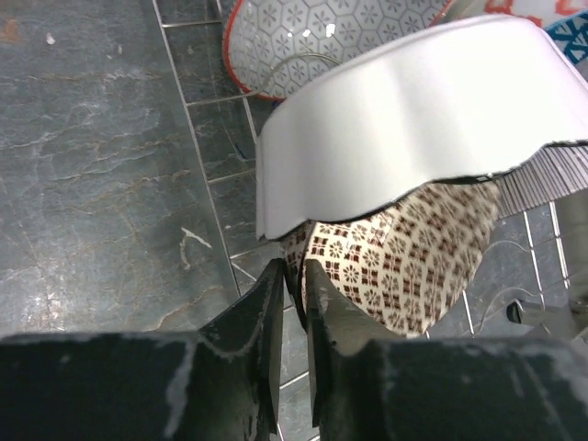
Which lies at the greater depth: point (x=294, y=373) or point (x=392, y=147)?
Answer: point (x=294, y=373)
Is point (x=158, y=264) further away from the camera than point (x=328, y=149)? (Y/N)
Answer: Y
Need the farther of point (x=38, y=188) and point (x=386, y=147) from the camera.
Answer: point (x=38, y=188)
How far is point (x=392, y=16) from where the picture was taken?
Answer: 210 millimeters
